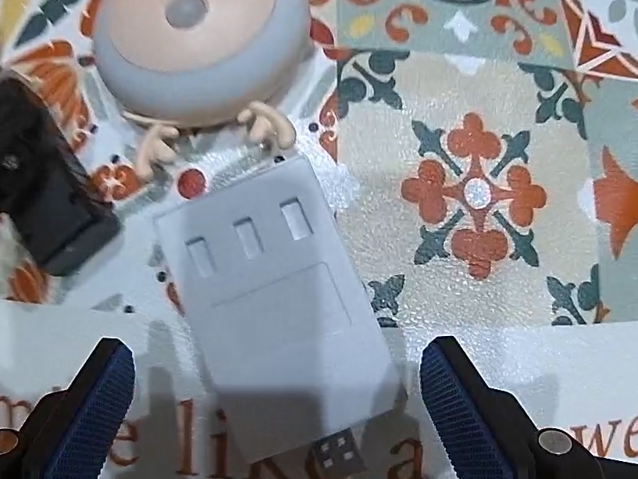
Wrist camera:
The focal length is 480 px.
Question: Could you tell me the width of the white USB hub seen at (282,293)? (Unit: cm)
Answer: ~4.8cm.

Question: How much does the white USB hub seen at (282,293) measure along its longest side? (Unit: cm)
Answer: ~7.4cm.

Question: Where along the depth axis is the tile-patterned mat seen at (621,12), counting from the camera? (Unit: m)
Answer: ~0.155m.

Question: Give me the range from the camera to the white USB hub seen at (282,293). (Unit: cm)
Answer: ~12.8cm.

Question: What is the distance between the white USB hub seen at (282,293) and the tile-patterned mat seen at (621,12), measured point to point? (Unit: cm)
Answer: ~18.7cm.

